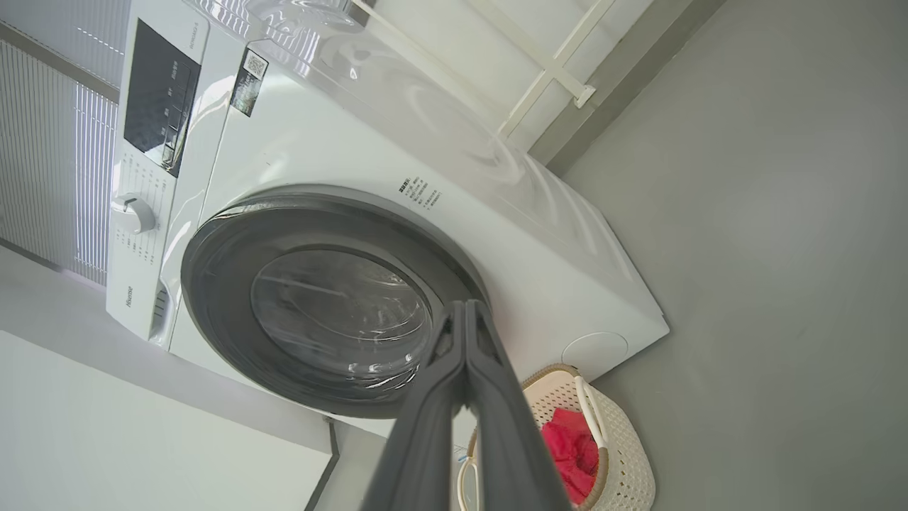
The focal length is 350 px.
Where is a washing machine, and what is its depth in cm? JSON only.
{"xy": [329, 206], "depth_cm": 40.1}
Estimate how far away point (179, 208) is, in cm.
46.6
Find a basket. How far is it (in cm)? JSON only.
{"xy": [556, 387], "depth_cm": 58.5}
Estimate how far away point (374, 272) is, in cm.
54.2
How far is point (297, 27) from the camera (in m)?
0.480
